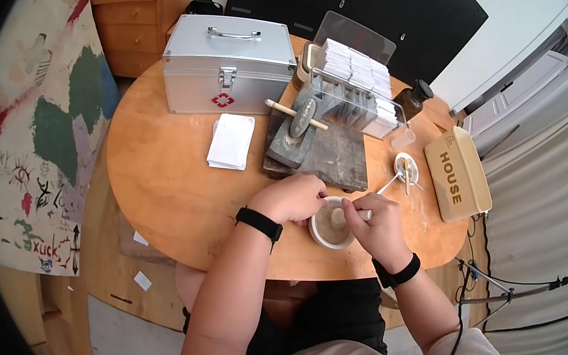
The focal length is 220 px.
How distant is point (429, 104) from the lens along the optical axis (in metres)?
1.464

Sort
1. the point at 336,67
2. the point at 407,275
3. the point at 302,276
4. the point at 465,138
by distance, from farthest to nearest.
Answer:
the point at 465,138
the point at 336,67
the point at 302,276
the point at 407,275

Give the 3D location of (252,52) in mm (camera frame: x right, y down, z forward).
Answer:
(-58, -211, 323)

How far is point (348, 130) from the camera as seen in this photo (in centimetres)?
49.1

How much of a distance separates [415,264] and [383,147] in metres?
0.381

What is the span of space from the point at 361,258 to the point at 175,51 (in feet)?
1.725

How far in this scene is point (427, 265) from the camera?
469mm

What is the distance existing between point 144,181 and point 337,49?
55.6cm

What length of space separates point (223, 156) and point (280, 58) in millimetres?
201

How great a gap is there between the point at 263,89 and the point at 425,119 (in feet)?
2.373

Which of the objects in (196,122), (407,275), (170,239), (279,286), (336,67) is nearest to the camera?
(407,275)

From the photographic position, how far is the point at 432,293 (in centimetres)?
25.2

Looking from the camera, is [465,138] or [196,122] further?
[465,138]

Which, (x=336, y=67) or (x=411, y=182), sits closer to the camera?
(x=336, y=67)

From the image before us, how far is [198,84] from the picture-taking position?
34.8cm

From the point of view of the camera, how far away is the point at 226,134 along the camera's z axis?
0.382m

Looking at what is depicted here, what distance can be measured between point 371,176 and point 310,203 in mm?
270

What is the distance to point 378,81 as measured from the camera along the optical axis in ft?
1.687

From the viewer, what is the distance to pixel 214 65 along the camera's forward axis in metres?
0.312

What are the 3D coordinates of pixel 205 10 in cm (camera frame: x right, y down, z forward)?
(-43.9, -85.7, 82.8)

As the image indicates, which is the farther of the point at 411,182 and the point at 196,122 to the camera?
the point at 411,182

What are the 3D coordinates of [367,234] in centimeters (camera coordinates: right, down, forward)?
(12.1, 8.5, 29.3)

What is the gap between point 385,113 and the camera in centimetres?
50.7
